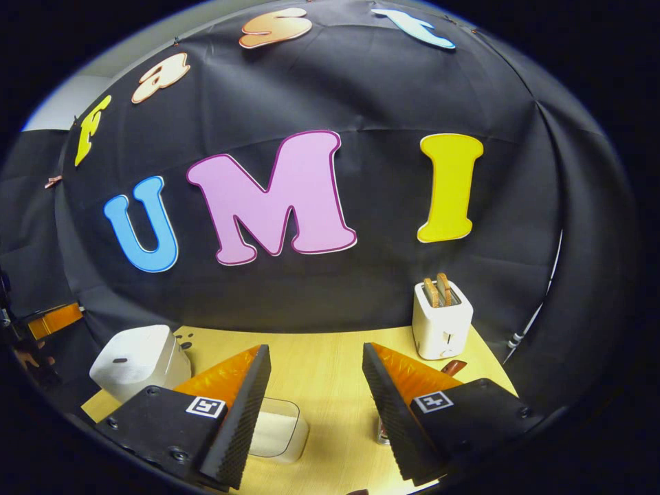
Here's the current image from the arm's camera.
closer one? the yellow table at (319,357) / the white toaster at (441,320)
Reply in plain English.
Comparing how far the yellow table at (319,357) and the white toaster at (441,320) are from the camera, the nearer is the white toaster.
